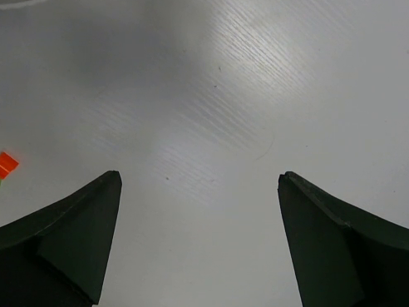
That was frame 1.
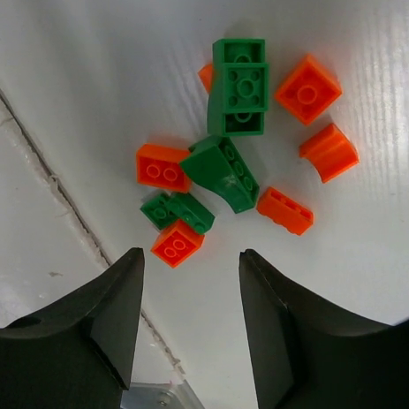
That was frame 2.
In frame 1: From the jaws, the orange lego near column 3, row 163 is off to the left as seen in the photo.
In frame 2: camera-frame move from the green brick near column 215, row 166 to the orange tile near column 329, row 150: 4.3 cm to the right, 0.5 cm up and 0.6 cm back
